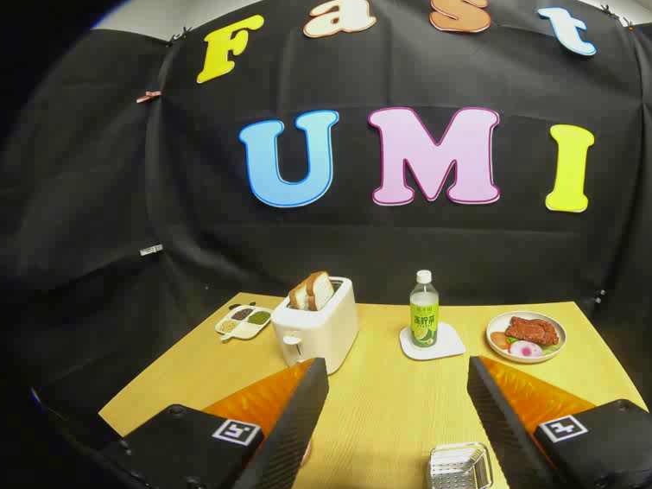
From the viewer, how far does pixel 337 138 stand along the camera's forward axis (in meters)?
0.758

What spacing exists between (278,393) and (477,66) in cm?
87.6

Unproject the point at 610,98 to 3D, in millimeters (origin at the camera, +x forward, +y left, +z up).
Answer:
(402, -808, 556)

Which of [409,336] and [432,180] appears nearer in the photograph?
[409,336]

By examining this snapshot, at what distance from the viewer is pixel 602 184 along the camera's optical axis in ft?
1.706

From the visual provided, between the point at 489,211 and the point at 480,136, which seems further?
the point at 489,211

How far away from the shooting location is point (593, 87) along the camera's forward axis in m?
0.419

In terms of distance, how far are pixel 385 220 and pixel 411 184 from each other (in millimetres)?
141

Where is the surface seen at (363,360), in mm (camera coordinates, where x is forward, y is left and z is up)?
(583, -73, -298)

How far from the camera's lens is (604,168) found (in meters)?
0.499

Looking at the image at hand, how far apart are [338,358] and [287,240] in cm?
49.3

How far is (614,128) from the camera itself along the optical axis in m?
0.438

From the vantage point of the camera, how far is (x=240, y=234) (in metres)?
0.989

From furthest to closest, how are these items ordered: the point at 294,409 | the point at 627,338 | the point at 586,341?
the point at 627,338, the point at 586,341, the point at 294,409

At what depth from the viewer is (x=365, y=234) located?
2.728 feet

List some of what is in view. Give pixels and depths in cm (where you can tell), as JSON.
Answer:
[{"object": "white toaster", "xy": [314, 329], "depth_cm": 51.0}, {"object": "green-labelled bottle", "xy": [426, 319], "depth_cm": 53.9}, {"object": "small divided condiment dish", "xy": [243, 321], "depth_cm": 80.8}, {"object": "white coaster", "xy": [446, 346], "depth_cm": 55.3}, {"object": "wire cutlery holder", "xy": [458, 473]}, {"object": "wooden table", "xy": [385, 413], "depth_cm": 41.6}]

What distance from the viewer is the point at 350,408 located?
44.6 centimetres

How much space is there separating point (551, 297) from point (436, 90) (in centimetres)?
82.9
